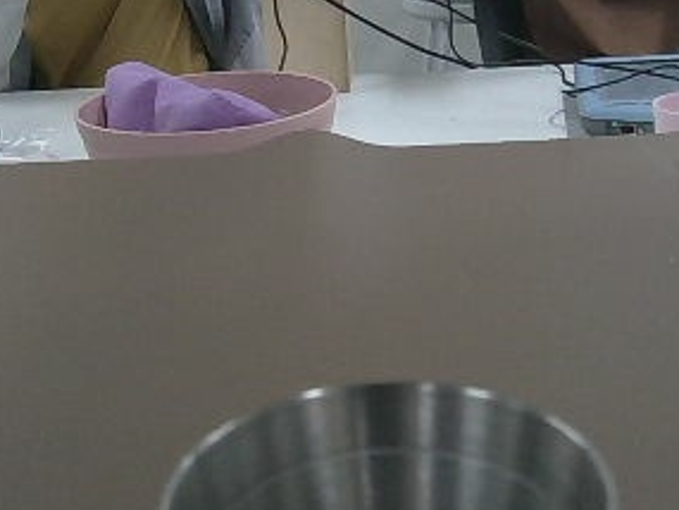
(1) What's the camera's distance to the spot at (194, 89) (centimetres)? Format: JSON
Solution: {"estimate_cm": 82.1}
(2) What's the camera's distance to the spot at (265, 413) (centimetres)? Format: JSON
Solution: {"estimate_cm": 13.5}
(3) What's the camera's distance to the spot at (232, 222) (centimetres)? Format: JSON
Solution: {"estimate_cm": 54.6}
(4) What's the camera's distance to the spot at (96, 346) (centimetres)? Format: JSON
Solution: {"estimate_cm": 42.2}
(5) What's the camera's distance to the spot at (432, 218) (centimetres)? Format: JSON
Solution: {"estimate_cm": 53.2}
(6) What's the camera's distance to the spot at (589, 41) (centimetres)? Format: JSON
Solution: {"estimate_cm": 158.5}
